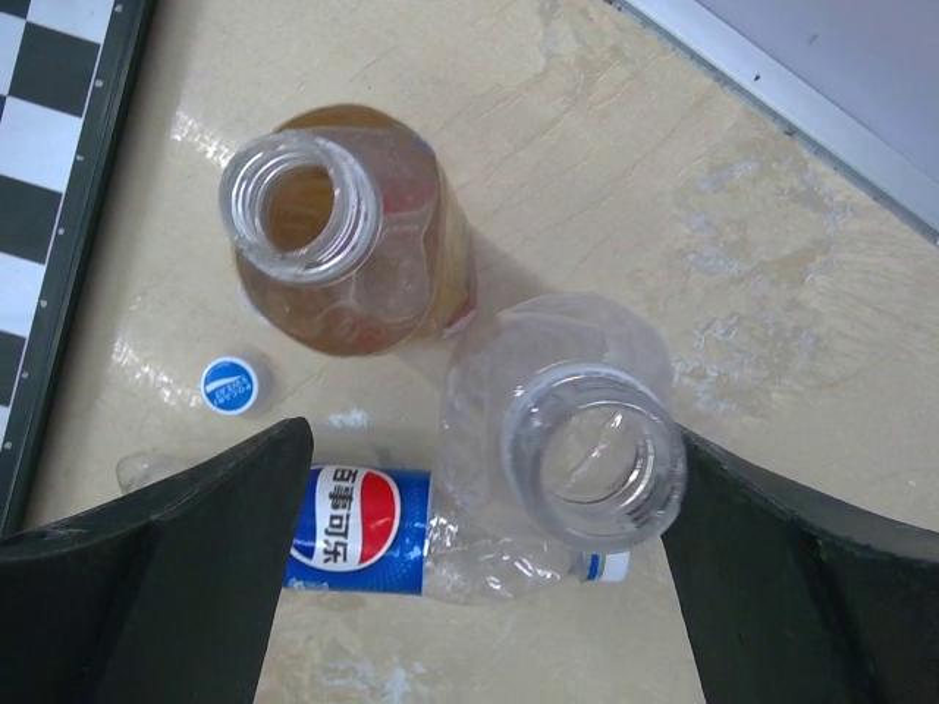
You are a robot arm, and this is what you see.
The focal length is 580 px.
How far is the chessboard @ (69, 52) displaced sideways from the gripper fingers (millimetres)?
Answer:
189 to the left
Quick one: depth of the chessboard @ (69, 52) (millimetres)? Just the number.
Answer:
264
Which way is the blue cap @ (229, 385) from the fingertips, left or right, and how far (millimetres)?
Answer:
121 to the left
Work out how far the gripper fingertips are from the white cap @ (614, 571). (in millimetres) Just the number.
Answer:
152
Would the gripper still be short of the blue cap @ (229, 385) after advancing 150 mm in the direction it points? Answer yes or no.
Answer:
No.
